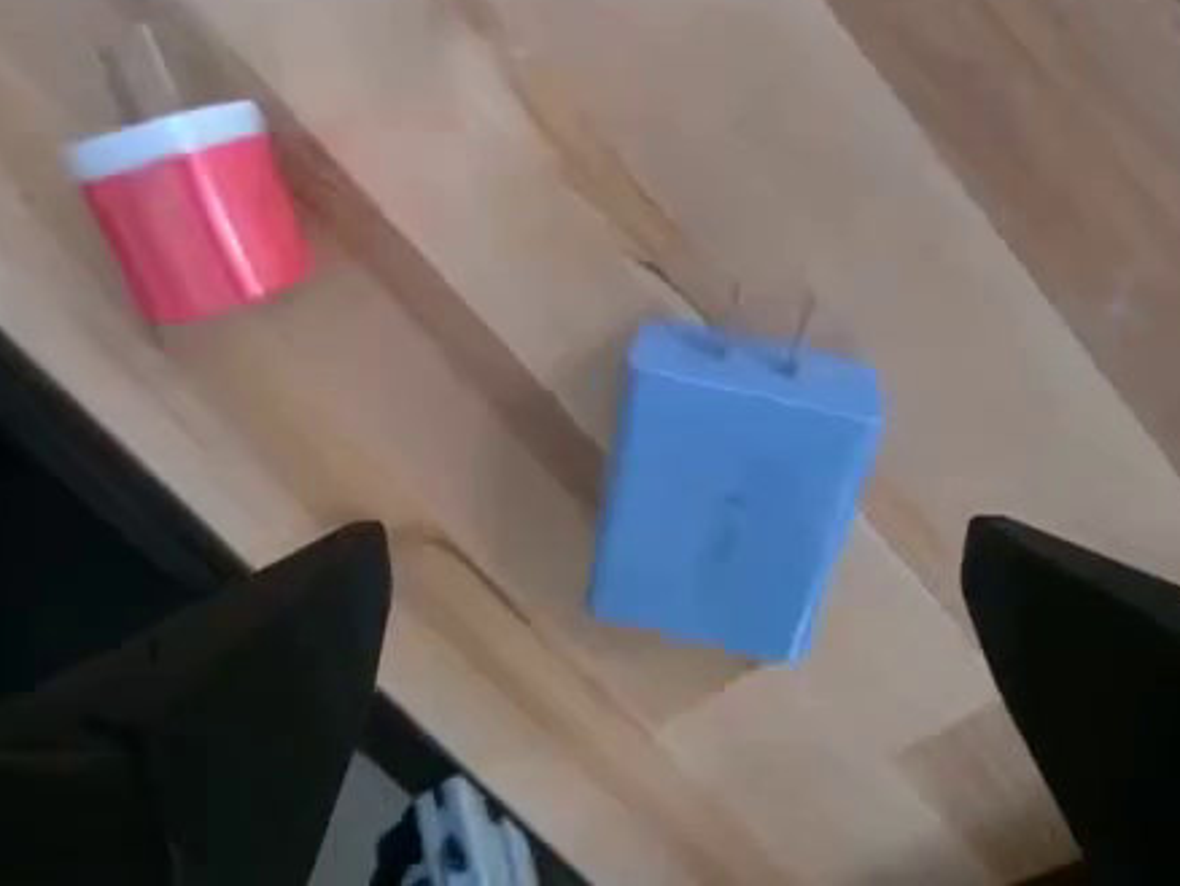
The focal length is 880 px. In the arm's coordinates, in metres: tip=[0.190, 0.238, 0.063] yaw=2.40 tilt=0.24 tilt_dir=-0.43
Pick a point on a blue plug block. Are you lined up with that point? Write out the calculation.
Blue plug block: pixel (747, 440)
Spot straight below the gripper: (735, 405)
Error right in the picture: about 0.003 m
Error up in the picture: about -0.006 m
Picture right, in the arm's axes = (cos(yaw), sin(yaw)) = (cos(2.40), sin(2.40)) = (-0.737, 0.675)
Picture up, in the arm's axes = (-sin(yaw), cos(yaw)) = (-0.675, -0.737)
Move = error right * picture right + error up * picture up = 0.003 * (-0.737, 0.675) + (-0.006) * (-0.675, -0.737) = (0.002, 0.006) m
New position = tip + move = (0.190, 0.238) + (0.002, 0.006) = (0.192, 0.244) m
Distance to move = sqrt(0.002^2 + 0.006^2) = 0.006 m
Lined up (within 0.02 m)? 0.006 < 0.02, so yes
